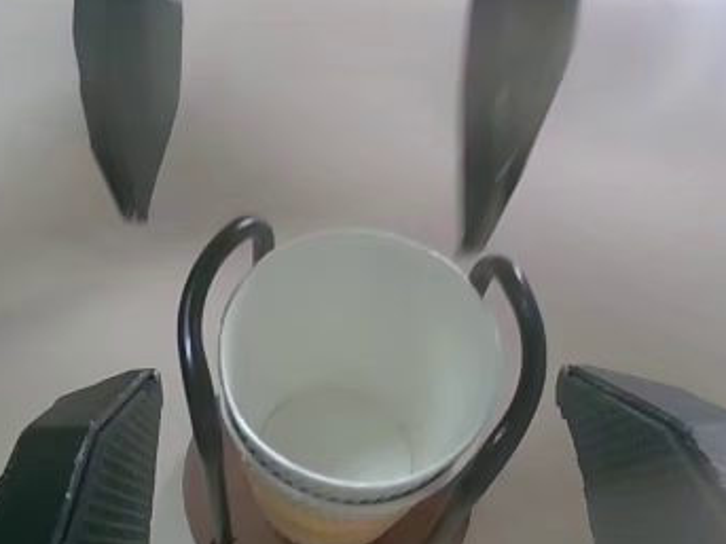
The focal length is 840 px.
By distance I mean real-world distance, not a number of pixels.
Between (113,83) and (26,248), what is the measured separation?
0.197 meters

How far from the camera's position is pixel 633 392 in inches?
3.52

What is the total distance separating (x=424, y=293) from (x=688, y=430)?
158mm

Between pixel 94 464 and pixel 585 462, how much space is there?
0.187ft

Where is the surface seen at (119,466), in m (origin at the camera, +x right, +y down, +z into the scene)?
(-0.024, 0.019, 0.081)

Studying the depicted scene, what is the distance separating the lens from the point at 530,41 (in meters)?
0.149

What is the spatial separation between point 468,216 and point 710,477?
0.301 ft

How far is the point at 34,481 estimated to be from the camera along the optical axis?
69 millimetres

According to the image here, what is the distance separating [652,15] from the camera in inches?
18.30

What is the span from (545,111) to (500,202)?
1.8 centimetres

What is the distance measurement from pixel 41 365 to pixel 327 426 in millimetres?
116

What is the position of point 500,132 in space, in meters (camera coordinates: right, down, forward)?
(0.024, -0.024, 0.151)

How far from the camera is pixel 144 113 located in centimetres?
17.9

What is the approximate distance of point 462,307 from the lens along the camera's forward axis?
225 mm

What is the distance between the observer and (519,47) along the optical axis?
0.148 m

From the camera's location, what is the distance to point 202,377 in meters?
0.209

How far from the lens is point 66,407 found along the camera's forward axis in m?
0.083

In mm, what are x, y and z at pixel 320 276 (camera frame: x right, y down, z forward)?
(-12, 1, 238)
